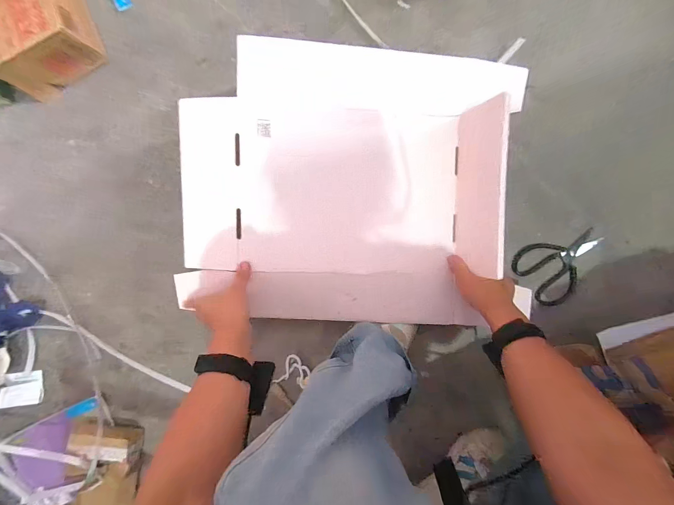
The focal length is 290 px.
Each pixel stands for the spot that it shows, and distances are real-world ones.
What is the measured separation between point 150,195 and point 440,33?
0.66 metres

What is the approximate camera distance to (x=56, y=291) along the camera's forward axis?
24.43 inches

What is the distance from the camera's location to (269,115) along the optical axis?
0.47 m

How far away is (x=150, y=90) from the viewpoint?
59.4cm

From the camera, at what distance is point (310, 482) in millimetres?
171

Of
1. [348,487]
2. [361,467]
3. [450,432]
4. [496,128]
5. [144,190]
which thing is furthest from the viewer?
[144,190]

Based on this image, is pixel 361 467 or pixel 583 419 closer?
pixel 361 467

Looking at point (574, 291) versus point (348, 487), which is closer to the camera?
point (348, 487)

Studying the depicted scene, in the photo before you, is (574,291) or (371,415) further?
(574,291)

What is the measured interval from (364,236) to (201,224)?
0.27 meters

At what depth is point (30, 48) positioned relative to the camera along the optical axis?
0.52m

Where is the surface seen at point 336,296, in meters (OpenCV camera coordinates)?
(-0.001, 0.079, 0.519)

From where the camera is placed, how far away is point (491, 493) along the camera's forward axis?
413 millimetres

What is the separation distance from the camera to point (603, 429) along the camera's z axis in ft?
0.84

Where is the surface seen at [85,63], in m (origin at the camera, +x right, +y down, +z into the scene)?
(-0.494, -0.372, 0.578)

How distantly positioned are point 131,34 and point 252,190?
0.43 m

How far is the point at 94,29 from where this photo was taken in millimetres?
573

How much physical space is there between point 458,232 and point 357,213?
0.18 m

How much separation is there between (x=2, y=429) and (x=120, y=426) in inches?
10.98

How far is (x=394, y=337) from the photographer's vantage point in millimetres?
510

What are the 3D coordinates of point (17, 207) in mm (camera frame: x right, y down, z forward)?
(-666, -94, 613)

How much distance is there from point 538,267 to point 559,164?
19.1 cm

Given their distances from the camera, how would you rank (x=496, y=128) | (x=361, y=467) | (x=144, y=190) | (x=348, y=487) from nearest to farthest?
(x=348, y=487)
(x=361, y=467)
(x=496, y=128)
(x=144, y=190)
